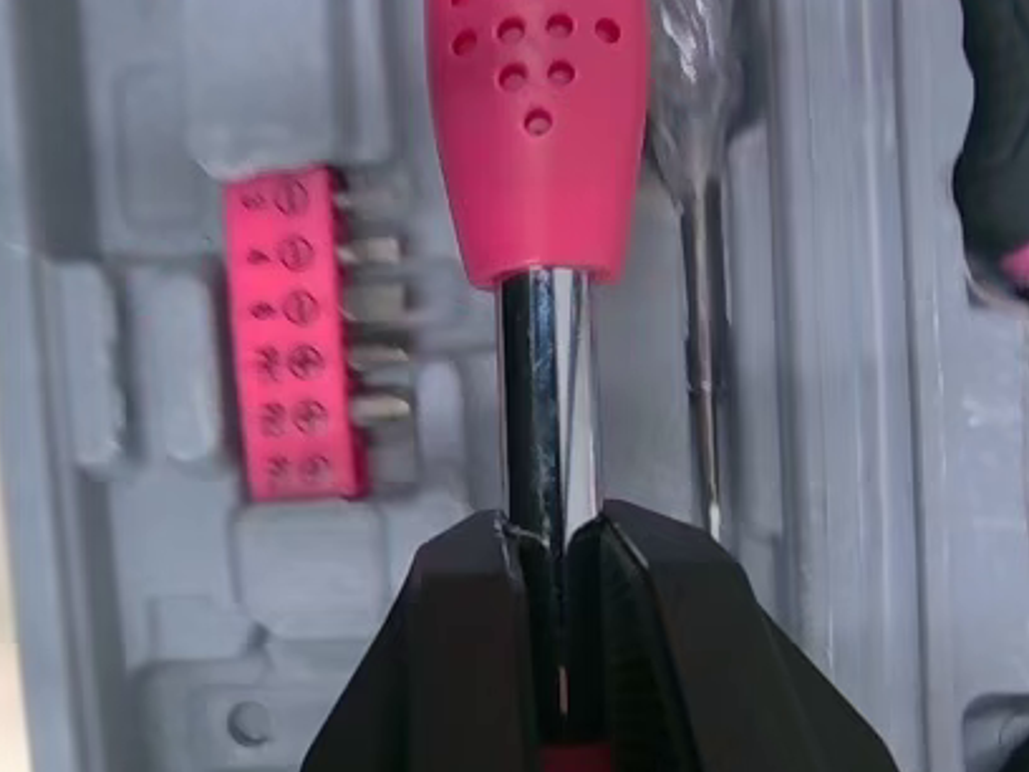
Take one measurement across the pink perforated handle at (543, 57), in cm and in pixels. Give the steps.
Actual size ≈ 2.2 cm
Endpoints: (430, 61), (647, 54)
Size in the image = √((647 - 430)² + (61 - 54)²) = 217 px
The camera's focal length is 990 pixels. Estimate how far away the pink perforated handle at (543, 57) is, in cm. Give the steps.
Depth = focal length · actual size / size in the image = 990 · 2.2 / 217 = 10.0 cm
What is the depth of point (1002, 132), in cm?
12.8
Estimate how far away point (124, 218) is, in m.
0.154
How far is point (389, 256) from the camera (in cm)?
14.2
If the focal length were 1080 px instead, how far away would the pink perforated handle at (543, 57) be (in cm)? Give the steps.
Depth = focal length · actual size / size in the image = 1080 · 2.2 / 217 = 10.9 cm
